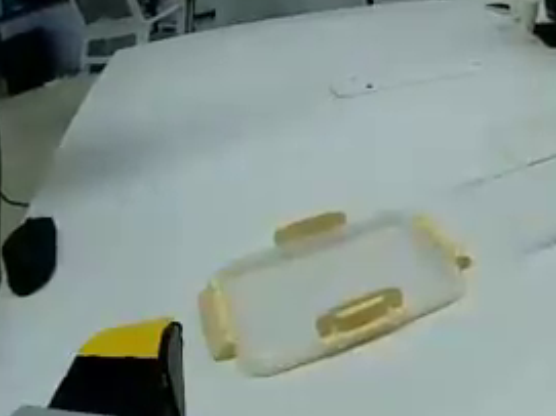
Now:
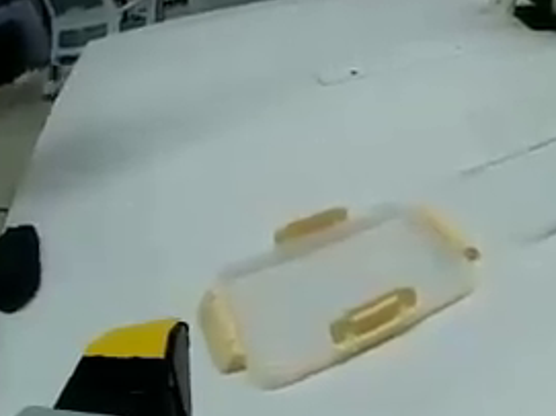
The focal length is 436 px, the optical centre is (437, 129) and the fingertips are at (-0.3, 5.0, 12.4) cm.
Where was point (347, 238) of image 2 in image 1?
[345, 242]
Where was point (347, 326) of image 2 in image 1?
[333, 322]
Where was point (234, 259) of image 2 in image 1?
[235, 255]
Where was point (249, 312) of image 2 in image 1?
[244, 306]
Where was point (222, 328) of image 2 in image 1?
[217, 319]
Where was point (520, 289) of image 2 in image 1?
[511, 297]
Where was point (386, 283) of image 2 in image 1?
[376, 284]
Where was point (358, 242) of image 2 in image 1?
[354, 246]
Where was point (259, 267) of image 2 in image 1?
[259, 265]
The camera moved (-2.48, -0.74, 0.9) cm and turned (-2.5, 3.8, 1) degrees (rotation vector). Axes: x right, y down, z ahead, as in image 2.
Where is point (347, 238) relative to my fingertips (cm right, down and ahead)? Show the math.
Same point in image 1: (345, 242)
Lens distortion: small
With the camera's turn undone = (345, 242) rotated by (2.5, -3.8, -1) degrees = (317, 225)
Shift in x = 317 - 347 = -30 px
Pixels from centre = 317 - 437 = -120 px
Depth = (focal length * move right - pixels from centre * move ahead) / shift = (436 * (-2.48) - (-120) * 0.9) / (-30) = (-1081.28 - (-108)) / (-30) = -973.28 / (-30) = 32.4 cm
Right of the camera ≈ -6.9 cm
Down from the camera ≈ 8.4 cm
From the fingertips = (right, down, depth) - fingertips = (-6.9, 8.4, 32.4) - (-0.3, 5.0, 12.4) = (-6.6, 3.4, 20.0) cm
If I closed now, would that point be between the fingertips? no
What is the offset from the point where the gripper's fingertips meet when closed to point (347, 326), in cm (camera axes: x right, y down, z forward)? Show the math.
Same point in image 1: (333, 322)
Lens distortion: significant, but it mostly cancels in the depth
With the camera's turn undone = (333, 322) rotated by (2.5, -3.8, -1) degrees = (307, 305)
Shift in x = 307 - 347 = -40 px
Pixels from centre = 307 - 437 = -130 px
Depth = (focal length * move right - pixels from centre * move ahead) / shift = (436 * (-2.48) - (-130) * 0.9) / (-40) = (-1081.28 - (-117)) / (-40) = -964.28 / (-40) = 24.1 cm
Right of the camera ≈ -5.4 cm
Down from the camera ≈ 12.0 cm
From the fingertips = (right, down, depth) - fingertips = (-5.4, 12.0, 24.1) - (-0.3, 5.0, 12.4) = (-5.1, 7.0, 11.7) cm
If I closed now, would that point be between the fingertips? no
